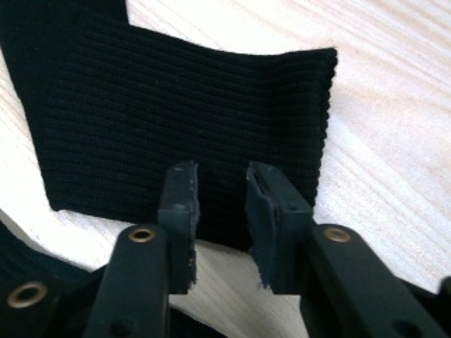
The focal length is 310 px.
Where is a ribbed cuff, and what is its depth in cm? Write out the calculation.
Location: (178, 120)
Edges: (128, 220), (164, 35)
Size in the image = sqrt((164 - 128)^2 + (220 - 35)^2) = 188 px
Actual size ≈ 6.6 cm
Distance from the camera = focal length * actual size / size in the image = 310 * 6.6 / 188 = 10.9 cm
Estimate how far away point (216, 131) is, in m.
0.101
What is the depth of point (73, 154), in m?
0.097
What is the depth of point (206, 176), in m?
0.098
